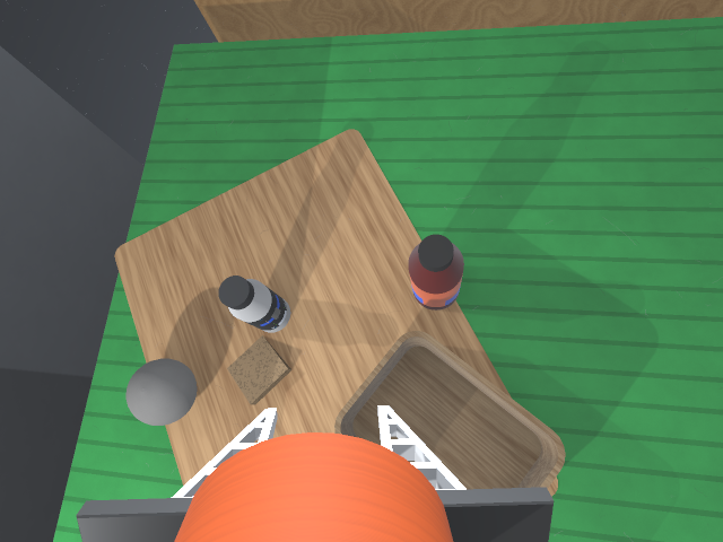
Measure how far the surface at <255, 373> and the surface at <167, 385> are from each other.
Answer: roughly 89 millimeters
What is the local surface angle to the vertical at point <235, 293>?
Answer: roughly 90°
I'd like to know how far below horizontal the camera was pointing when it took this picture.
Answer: roughly 71°
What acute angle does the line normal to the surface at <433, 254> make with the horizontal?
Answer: roughly 90°
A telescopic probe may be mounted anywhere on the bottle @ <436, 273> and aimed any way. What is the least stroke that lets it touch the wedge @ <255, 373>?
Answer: roughly 156 millimeters
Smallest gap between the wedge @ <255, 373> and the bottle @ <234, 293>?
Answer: roughly 5 millimeters
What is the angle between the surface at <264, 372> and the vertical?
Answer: roughly 74°
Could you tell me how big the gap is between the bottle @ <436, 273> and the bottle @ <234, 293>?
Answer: roughly 140 millimeters
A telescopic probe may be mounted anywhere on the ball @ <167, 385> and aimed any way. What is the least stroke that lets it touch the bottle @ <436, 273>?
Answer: roughly 250 millimeters
